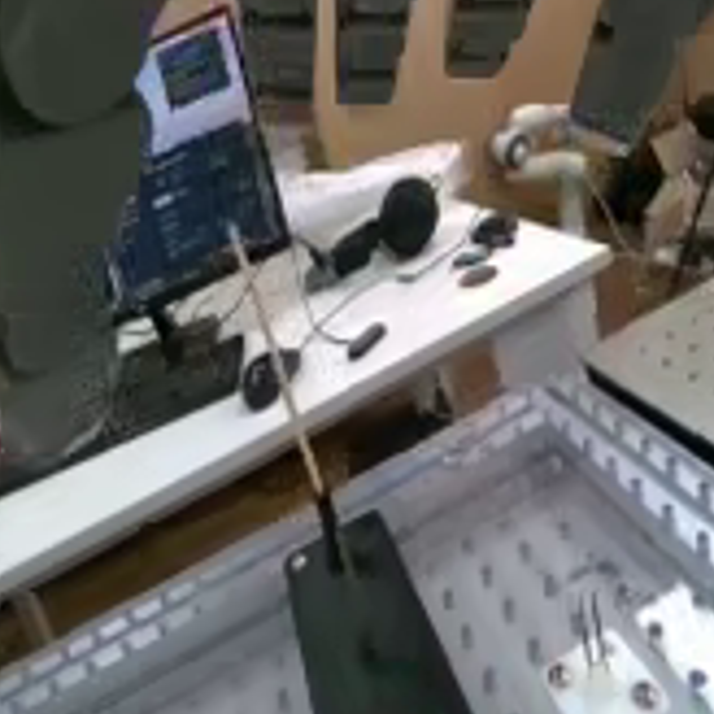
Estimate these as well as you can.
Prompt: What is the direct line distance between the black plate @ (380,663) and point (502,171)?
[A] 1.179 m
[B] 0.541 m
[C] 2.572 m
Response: [C] 2.572 m

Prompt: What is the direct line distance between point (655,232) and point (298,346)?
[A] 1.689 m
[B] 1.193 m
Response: [A] 1.689 m

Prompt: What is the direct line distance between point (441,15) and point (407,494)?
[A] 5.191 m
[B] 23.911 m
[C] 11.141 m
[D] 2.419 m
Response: [D] 2.419 m

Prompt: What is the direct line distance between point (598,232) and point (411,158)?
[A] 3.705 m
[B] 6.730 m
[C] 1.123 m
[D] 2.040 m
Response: [D] 2.040 m

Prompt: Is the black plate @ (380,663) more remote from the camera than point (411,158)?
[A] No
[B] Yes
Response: [A] No

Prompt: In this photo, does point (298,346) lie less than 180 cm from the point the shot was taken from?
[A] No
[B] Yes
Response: [B] Yes

